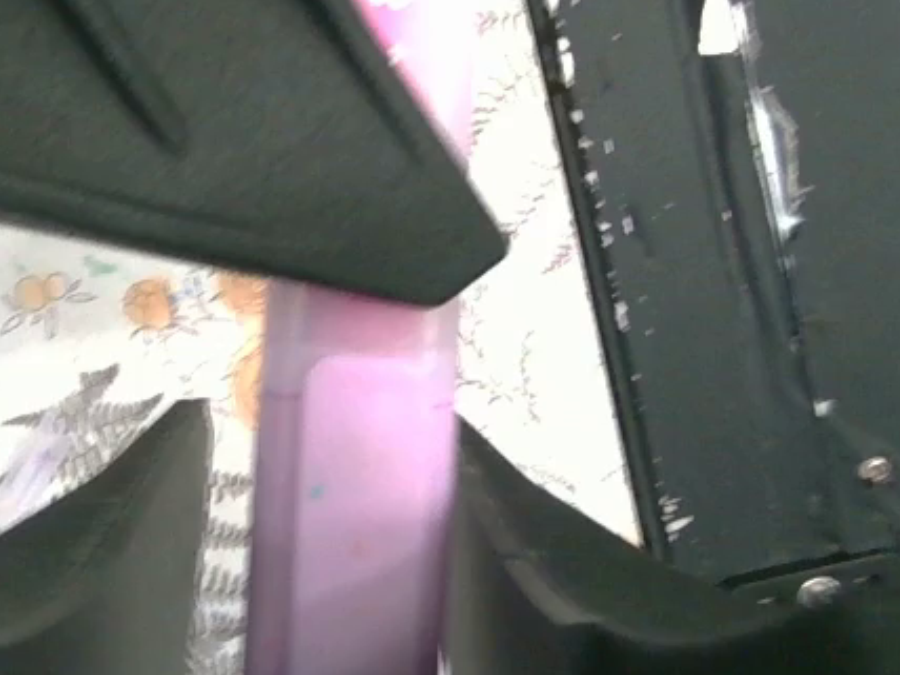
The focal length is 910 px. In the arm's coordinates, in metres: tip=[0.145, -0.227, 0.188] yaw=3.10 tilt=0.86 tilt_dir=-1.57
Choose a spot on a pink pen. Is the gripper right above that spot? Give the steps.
Pink pen: pixel (356, 453)
Going straight down, the gripper lands at: (318, 419)
Error right in the picture ≈ 0.008 m
Error up in the picture ≈ 0.003 m
Picture right, in the arm's axes = (cos(yaw), sin(yaw)) = (cos(3.10), sin(3.10)) = (-0.999, 0.042)
Picture up, in the arm's axes = (-sin(yaw), cos(yaw)) = (-0.042, -0.999)
Move = error right * picture right + error up * picture up = 0.008 * (-0.999, 0.042) + 0.003 * (-0.042, -0.999) = (-0.008, -0.003) m
Target = tip + move = (0.145, -0.227) + (-0.008, -0.003) = (0.137, -0.230) m
Distance to move = sqrt((-0.008)^2 + (-0.003)^2) = 0.009 m
Lined up (within 0.02 m)? 0.009 < 0.02, so yes
